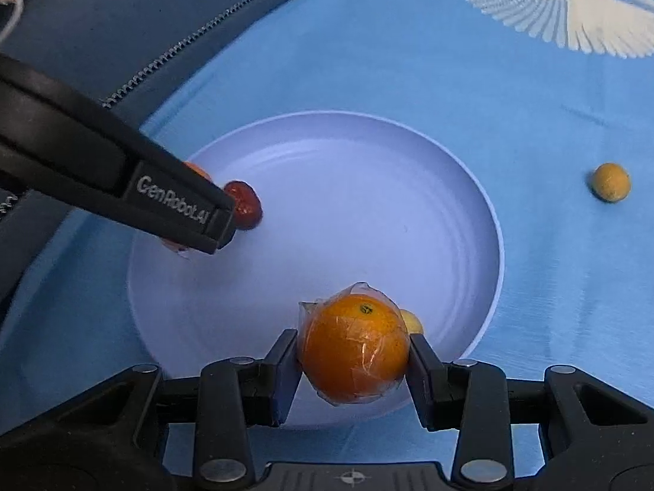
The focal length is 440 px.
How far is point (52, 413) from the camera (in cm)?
6.5
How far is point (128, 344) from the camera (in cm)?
21.5
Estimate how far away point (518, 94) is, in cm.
33.5
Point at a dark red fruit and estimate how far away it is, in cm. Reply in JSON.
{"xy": [247, 214], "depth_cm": 24.7}
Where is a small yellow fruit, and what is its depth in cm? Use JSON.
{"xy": [609, 182], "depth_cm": 26.1}
